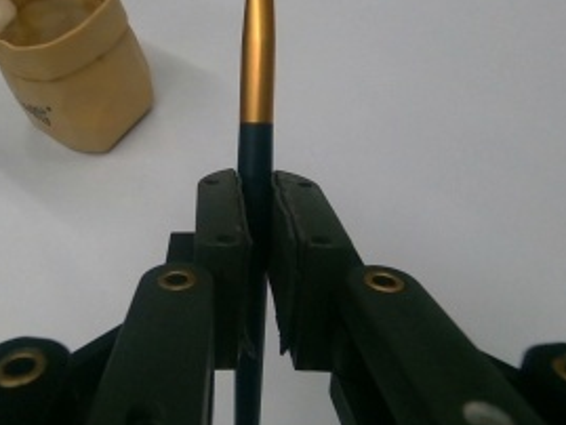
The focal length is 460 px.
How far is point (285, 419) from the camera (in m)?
0.17
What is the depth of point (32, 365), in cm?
5.8
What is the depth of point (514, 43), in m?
0.26
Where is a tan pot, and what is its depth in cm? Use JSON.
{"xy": [66, 51], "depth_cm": 21.0}
